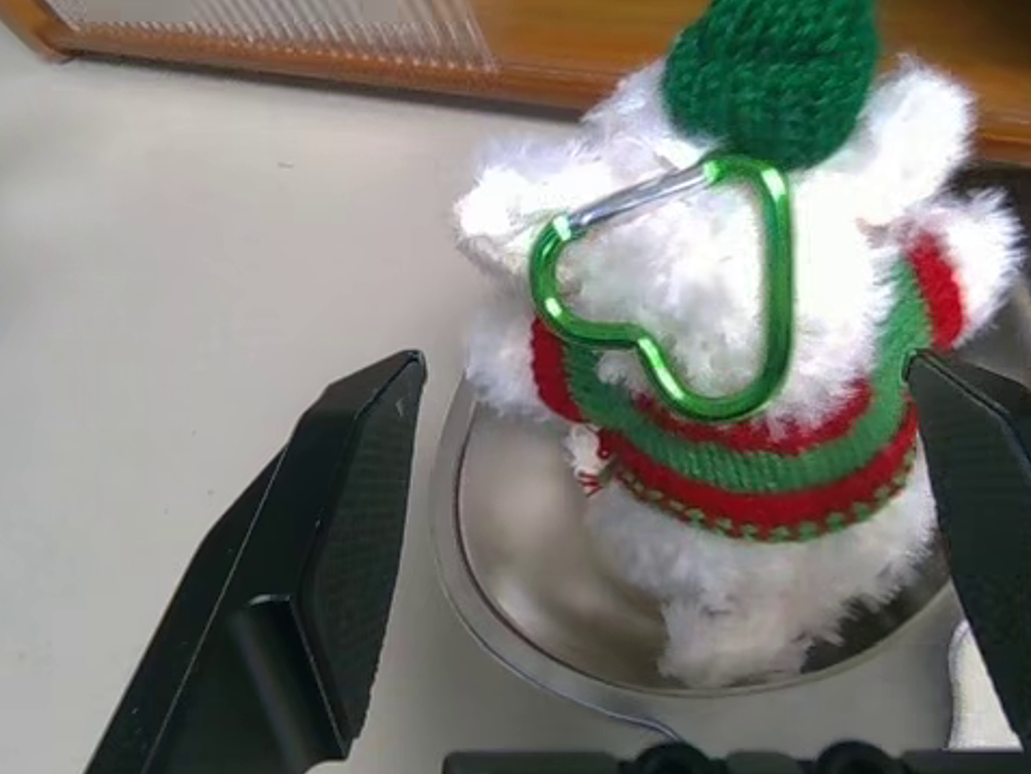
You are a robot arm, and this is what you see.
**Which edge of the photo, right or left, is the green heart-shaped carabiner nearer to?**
Right

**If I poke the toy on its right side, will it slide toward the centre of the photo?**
Yes

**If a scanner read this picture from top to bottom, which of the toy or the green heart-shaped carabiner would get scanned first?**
The green heart-shaped carabiner

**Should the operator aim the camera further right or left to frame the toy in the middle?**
Right

